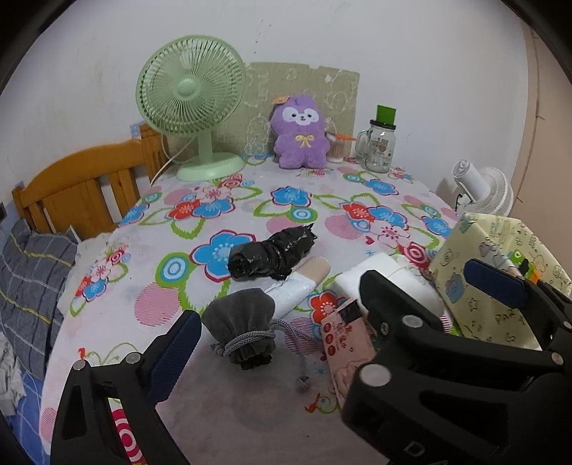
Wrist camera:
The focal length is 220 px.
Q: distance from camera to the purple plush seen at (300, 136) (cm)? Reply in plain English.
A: Estimated at 46.8 cm.
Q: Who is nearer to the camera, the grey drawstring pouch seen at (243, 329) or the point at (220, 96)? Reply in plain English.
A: That's the grey drawstring pouch seen at (243, 329).
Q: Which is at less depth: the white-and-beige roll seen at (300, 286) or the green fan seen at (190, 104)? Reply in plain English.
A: The white-and-beige roll is in front.
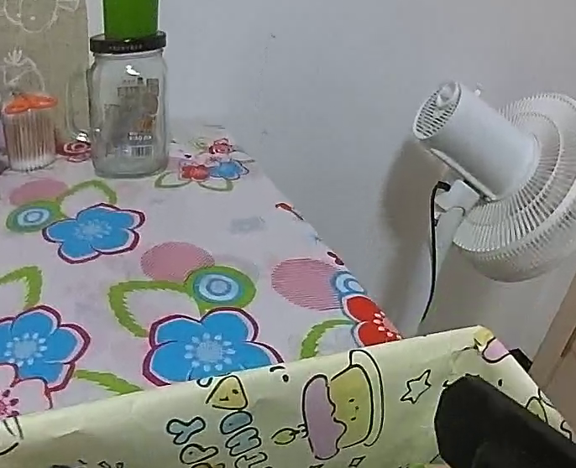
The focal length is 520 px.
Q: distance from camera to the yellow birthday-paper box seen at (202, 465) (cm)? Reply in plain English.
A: Estimated at 15.1 cm.
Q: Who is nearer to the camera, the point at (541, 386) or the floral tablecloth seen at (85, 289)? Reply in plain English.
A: That's the floral tablecloth seen at (85, 289).
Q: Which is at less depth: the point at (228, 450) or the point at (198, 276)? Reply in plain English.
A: The point at (228, 450) is in front.
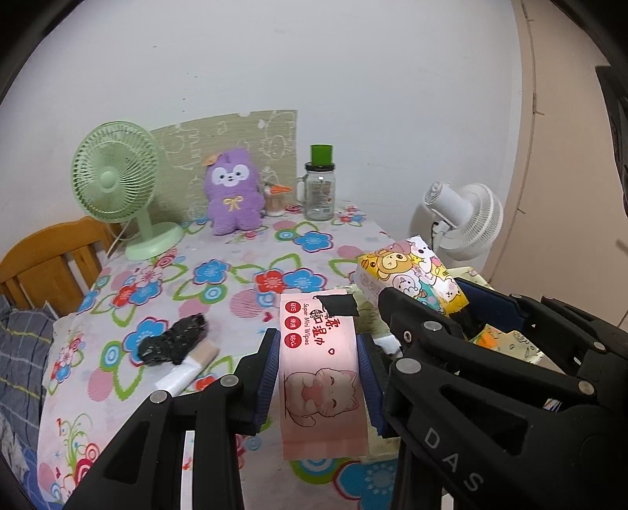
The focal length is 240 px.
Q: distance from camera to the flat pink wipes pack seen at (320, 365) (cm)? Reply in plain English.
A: Estimated at 11.0 cm.
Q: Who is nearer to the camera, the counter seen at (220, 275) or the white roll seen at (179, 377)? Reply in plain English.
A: That's the white roll.
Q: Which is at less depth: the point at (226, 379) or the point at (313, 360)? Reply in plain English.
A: The point at (226, 379) is in front.
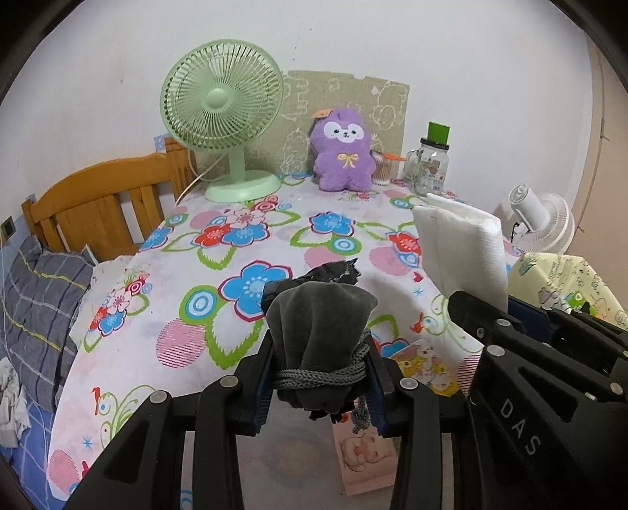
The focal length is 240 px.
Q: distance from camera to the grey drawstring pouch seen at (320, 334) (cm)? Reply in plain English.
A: Estimated at 8.3 cm.
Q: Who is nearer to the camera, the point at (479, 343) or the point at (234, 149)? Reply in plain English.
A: That's the point at (479, 343).
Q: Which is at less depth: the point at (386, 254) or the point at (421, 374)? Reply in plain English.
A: The point at (421, 374) is in front.
